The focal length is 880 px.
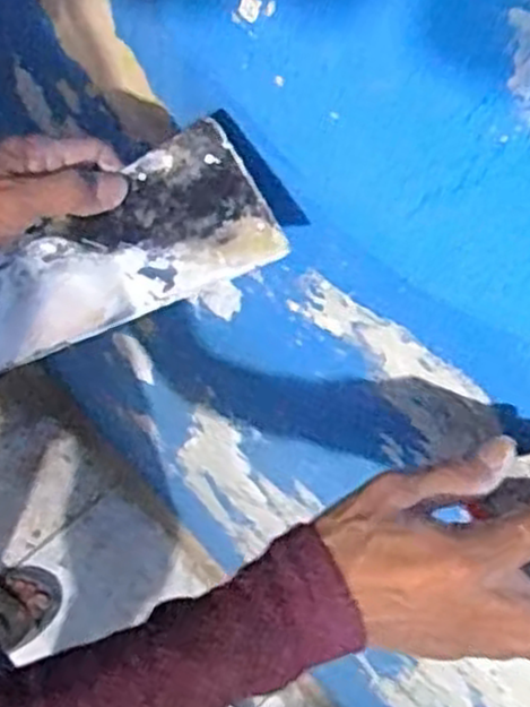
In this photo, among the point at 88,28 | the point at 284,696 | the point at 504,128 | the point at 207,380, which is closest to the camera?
the point at 504,128

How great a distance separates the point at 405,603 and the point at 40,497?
1.143m

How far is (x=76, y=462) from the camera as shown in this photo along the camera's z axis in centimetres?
147.3

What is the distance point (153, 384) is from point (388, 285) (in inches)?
21.74

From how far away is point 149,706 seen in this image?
378 mm

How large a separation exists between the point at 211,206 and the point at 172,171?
0.029 meters

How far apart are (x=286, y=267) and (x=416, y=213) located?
0.490ft

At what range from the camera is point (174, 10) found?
473 millimetres

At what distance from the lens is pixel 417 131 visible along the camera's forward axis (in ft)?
1.266

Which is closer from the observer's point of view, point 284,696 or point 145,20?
point 145,20

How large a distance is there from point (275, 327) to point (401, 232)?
20.8 cm

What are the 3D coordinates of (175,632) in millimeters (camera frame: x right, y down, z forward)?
(-40, 124, 394)

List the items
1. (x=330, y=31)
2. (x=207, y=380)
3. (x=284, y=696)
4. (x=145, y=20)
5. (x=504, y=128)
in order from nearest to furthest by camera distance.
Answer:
(x=504, y=128) → (x=330, y=31) → (x=145, y=20) → (x=207, y=380) → (x=284, y=696)

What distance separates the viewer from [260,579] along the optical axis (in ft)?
1.322

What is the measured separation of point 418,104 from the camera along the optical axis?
14.69 inches

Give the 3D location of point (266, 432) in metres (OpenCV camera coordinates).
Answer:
(0.000, 0.071, 0.806)

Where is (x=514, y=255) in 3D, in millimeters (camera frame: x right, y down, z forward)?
(107, -43, 390)

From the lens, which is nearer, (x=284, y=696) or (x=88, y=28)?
(x=88, y=28)

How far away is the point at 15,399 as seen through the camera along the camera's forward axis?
58.84 inches

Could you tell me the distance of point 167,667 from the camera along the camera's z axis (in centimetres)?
38.4

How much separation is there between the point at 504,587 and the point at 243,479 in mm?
569

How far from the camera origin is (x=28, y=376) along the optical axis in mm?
1502
